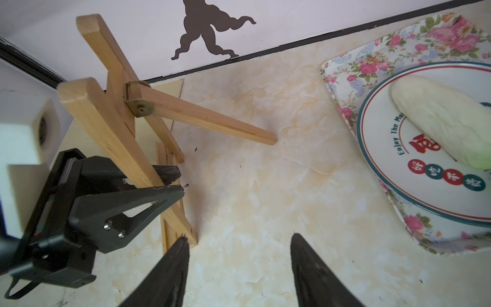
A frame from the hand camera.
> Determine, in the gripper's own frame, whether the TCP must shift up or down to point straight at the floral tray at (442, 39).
For pointing at the floral tray at (442, 39), the required vertical shift in the end effector's frame is up.
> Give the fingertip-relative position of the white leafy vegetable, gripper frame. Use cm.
Go 23.1 centimetres right, 4.8 centimetres up and 16.1 centimetres forward.
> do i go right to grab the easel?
no
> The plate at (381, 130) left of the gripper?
no
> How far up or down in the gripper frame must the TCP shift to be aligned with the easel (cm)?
You need 5.7 centimetres up.
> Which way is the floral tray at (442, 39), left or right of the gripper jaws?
Right, as far as I can tell.
